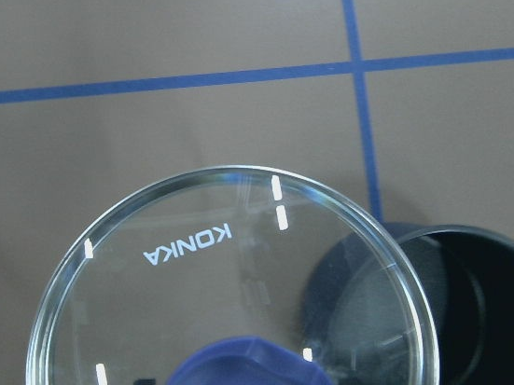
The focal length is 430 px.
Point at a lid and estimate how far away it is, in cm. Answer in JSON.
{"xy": [154, 312], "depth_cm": 24.4}
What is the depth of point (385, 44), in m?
0.374
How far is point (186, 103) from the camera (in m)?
0.362
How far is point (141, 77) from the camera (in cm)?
36.0
